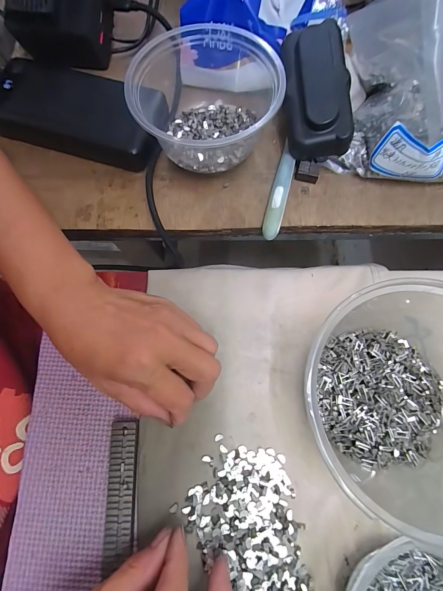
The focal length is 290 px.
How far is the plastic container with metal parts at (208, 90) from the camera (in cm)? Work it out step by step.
Edges: (124, 94), (285, 94)
Real size ~ 13.3 cm
Size in the image = 285 - 124 = 161 px
Distance from the camera = focal length * real size / size in the image = 290 * 13.3 / 161 = 24.0 cm
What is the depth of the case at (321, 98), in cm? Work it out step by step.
Edges: (312, 25), (322, 158)
Real size ~ 10.7 cm
Size in the image = sqrt((322 - 312)**2 + (158 - 25)**2) = 133 px
Distance from the camera = focal length * real size / size in the image = 290 * 10.7 / 133 = 23.3 cm
